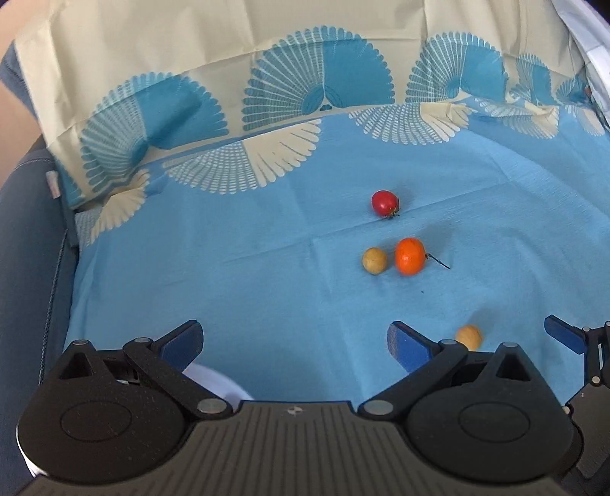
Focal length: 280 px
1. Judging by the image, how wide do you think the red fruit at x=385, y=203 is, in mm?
33 millimetres
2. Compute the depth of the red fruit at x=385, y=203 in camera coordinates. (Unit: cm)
30.4 centimetres
